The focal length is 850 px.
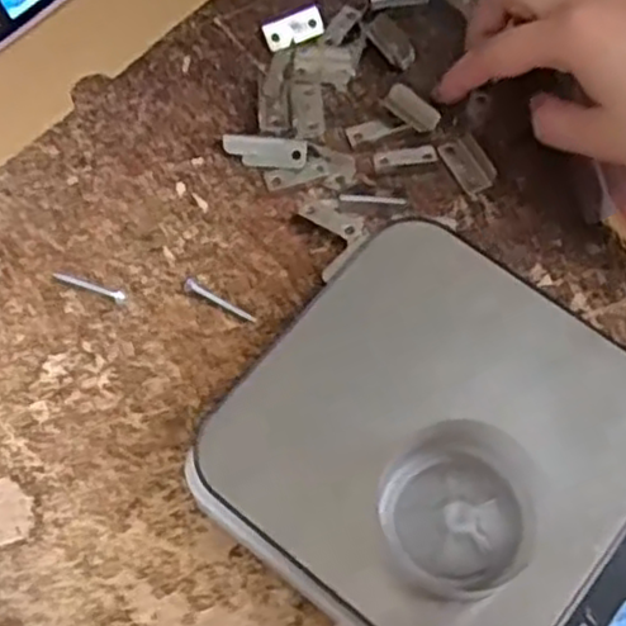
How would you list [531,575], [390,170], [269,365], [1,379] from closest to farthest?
1. [531,575]
2. [269,365]
3. [1,379]
4. [390,170]

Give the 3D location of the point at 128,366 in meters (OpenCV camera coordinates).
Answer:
(-0.077, 0.023, 0.355)

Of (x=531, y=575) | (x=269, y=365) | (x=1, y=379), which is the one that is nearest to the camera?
(x=531, y=575)

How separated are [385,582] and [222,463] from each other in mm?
71

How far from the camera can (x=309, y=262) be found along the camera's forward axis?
375 millimetres

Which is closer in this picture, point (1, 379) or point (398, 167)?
point (1, 379)

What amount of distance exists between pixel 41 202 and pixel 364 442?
7.55 inches

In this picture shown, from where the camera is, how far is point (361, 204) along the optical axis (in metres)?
0.386

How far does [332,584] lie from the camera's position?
0.285m

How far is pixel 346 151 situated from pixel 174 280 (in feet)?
0.329

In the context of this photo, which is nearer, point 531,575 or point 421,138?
point 531,575

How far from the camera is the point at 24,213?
0.386 m

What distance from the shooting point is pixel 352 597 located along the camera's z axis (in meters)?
0.284

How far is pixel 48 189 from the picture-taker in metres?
0.391

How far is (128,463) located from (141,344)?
0.051m

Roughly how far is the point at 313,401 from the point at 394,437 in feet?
0.105

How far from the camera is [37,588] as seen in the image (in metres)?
0.316

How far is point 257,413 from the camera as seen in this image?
30.6 centimetres

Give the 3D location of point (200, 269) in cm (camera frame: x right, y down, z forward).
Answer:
(-4.9, -1.9, 37.4)

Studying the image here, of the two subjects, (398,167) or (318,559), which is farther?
(398,167)

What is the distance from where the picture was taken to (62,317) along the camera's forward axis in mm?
364

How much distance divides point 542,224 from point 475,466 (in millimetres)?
135

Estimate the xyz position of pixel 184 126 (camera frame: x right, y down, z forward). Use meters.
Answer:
(-0.061, -0.087, 0.407)
